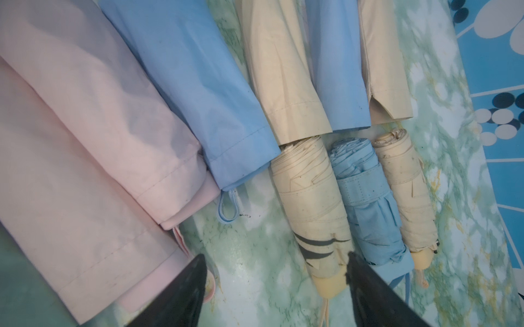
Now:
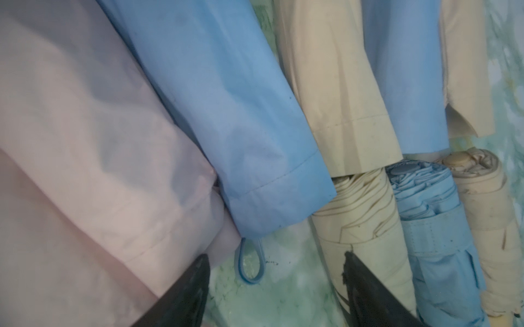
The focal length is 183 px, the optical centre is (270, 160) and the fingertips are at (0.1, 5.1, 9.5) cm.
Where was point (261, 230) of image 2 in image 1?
[231, 180]
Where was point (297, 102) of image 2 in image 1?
[254, 94]
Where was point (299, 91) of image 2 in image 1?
[258, 87]
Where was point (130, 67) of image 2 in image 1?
[141, 73]
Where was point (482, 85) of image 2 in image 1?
[395, 81]
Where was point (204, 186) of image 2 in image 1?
[192, 150]
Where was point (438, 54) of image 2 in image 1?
[356, 61]
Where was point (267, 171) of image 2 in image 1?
[232, 137]
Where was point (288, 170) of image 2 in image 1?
[246, 135]
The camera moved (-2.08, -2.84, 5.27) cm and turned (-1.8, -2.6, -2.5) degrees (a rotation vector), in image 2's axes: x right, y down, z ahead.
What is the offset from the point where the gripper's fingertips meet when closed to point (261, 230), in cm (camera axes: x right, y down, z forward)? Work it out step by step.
In image 1: (231, 180)
Lens distortion: small
Corrected for the turn = (231, 180) rotated by (1.8, 2.6, 2.5) degrees = (239, 173)
Parallax in y = 173 − 230 = -57 px
Pixels from centre = 173 − 160 = 13 px
Depth = (focal length × move down − pixels from centre × move ahead) / parallax = (183 × (-2.84) − 13 × 5.27) / (-57) = (-519.72 − 68.51) / (-57) = -588.23 / (-57) = 10.3 cm
Right of the camera ≈ -0.5 cm
Down from the camera ≈ 3.7 cm
Offset = (right, down, depth) − fingertips = (-0.5, 3.7, 10.3) − (0.1, 5.1, 9.5) = (-0.6, -1.4, 0.8) cm
Would the fingertips close on that exact spot? maybe
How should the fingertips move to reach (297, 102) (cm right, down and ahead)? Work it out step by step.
In image 1: (254, 94)
Lens distortion: small
Corrected for the turn = (254, 94) rotated by (1.8, 2.6, 2.5) degrees = (265, 87)
Parallax in x = 265 − 297 = -32 px
Pixels from centre = 265 − 270 = -5 px
Depth = (focal length × move right − pixels from centre × move ahead) / parallax = (183 × (-2.08) − (-5) × 5.27) / (-32) = (-380.64 − (-26.35)) / (-32) = -354.29 / (-32) = 11.1 cm
Right of the camera ≈ 1.6 cm
Down from the camera ≈ -3.3 cm
Offset = (right, down, depth) − fingertips = (1.6, -3.3, 11.1) − (0.1, 5.1, 9.5) = (1.5, -8.4, 1.6) cm
Would the fingertips close on that exact spot? no
